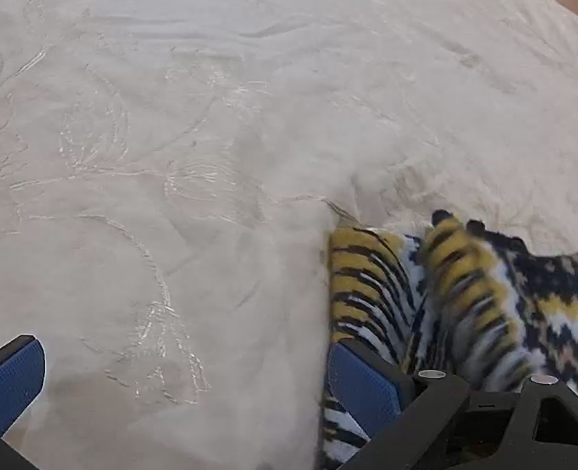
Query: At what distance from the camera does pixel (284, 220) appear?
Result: It's about 25.9 cm away.
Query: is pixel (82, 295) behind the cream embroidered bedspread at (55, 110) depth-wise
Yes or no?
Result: No.
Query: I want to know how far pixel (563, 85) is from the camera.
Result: Looks like 72.9 cm.
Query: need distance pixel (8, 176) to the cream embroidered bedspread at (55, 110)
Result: Roughly 5.0 cm.
